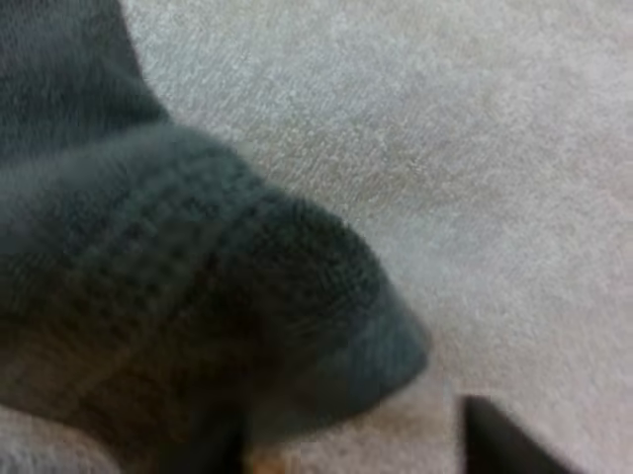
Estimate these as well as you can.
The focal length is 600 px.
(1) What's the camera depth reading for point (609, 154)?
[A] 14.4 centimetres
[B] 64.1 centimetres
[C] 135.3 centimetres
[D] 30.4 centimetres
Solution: D
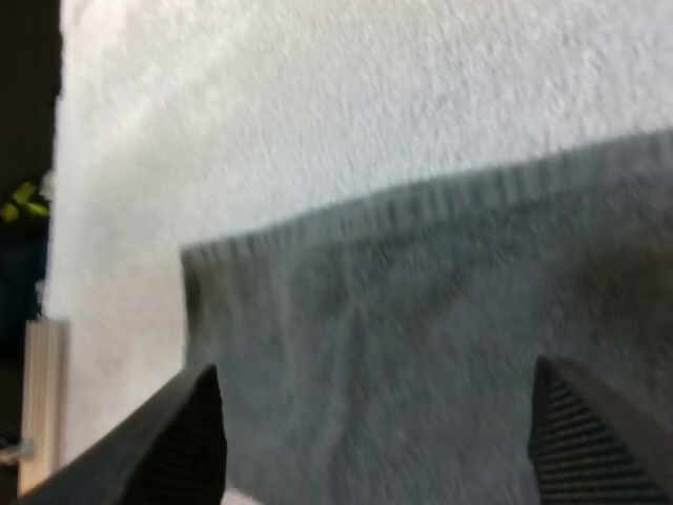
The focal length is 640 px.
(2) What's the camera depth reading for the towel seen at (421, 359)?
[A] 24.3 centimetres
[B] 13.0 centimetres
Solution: A
